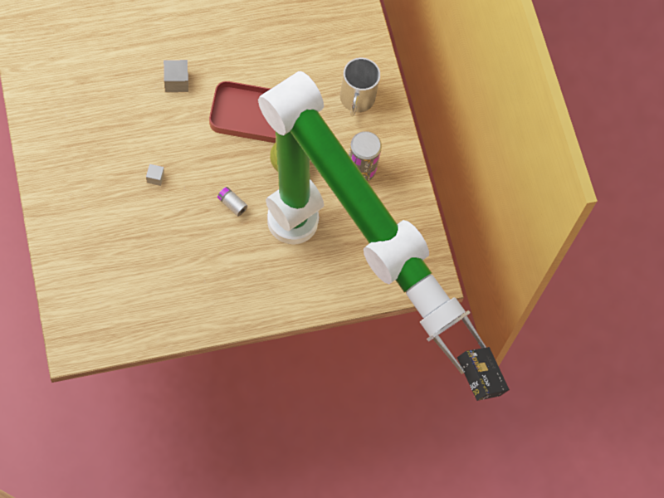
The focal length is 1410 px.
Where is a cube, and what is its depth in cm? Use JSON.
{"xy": [176, 75], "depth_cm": 309.3}
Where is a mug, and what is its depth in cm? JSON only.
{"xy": [359, 85], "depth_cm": 317.2}
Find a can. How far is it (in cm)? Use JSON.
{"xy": [366, 153], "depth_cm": 297.7}
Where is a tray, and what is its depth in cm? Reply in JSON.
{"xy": [240, 112], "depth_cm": 312.5}
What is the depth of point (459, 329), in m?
3.612
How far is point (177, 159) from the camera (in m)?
3.074
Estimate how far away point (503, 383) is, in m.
2.593
